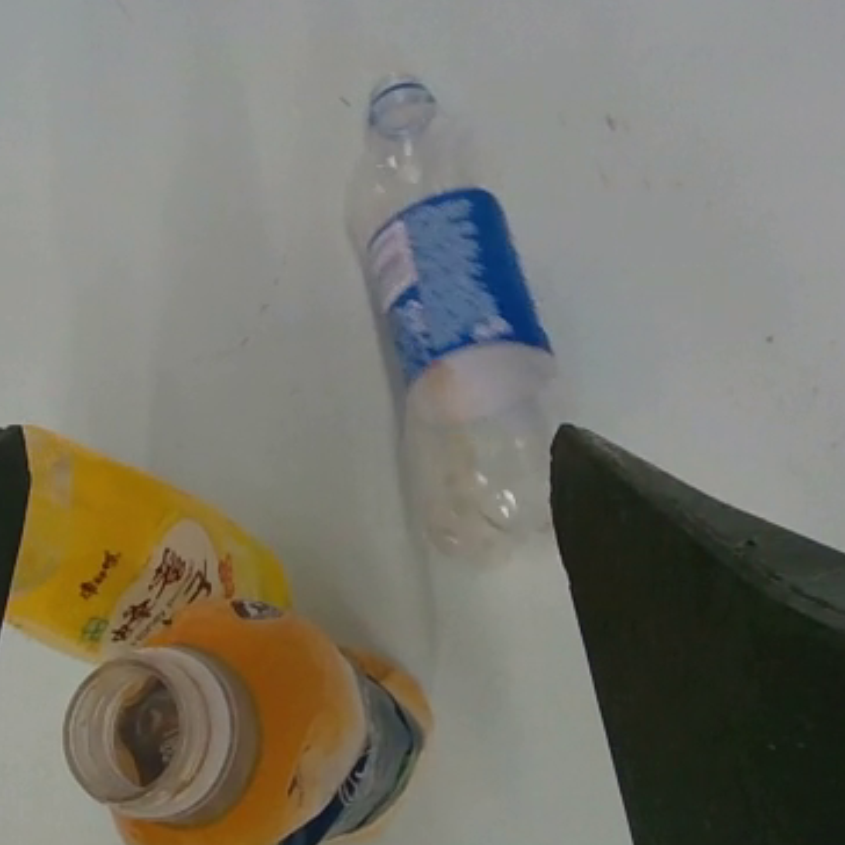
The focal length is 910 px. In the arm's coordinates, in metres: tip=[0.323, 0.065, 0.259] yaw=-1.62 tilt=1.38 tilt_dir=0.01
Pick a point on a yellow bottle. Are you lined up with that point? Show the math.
Yellow bottle: at (240, 741)
Where the gripper would land, going straight down: (470, 663)
Error right in the image ≈ -0.023 m
Error up in the image ≈ -0.041 m
Image right, in the arm's axes = (cos(yaw), sin(yaw)) = (cos(-1.62), sin(-1.62)) = (-0.049, -0.999)
Image up, in the arm's axes = (-sin(yaw), cos(yaw)) = (0.999, -0.049)
Move = error right * image right + error up * image up = -0.023 * (-0.049, -0.999) + (-0.041) * (0.999, -0.049) = (-0.040, 0.025) m
New position = tip + move = (0.323, 0.065) + (-0.040, 0.025) = (0.283, 0.090) m
Distance to move = sqrt((-0.040)^2 + 0.025^2) = 0.047 m
Lined up (within 0.02 m)? 0.047 >= 0.02, so no
